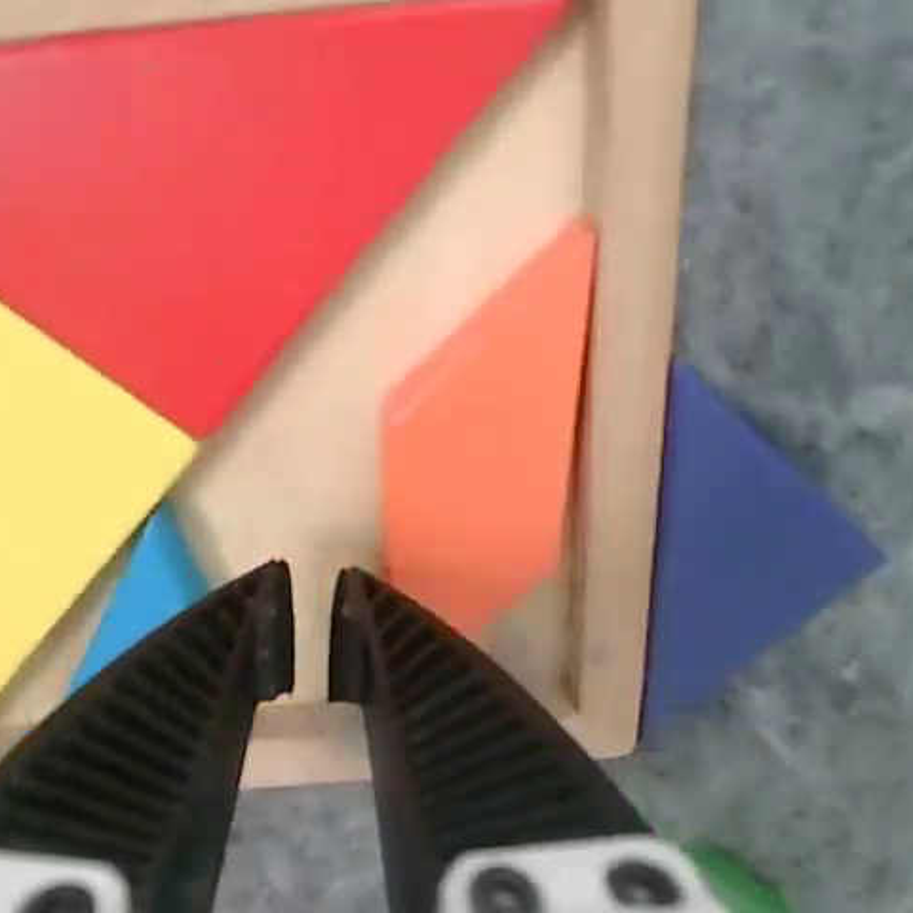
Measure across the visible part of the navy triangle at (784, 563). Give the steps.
Real size ≈ 3.4 cm
Edge pixels: (657, 553), (867, 570)
Size in pixels = √((867 - 657)² + (570 - 553)²) = 211 px
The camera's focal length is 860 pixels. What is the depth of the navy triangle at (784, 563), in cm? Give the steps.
Distance from the camera = focal length · real size / size in pixels = 860 · 3.4 / 211 = 13.9 cm
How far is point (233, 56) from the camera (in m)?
0.105
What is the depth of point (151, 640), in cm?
10.6
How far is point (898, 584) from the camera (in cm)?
14.6
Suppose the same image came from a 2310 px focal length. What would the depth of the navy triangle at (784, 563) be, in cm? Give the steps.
Distance from the camera = focal length · real size / size in pixels = 2310 · 3.4 / 211 = 37.2 cm
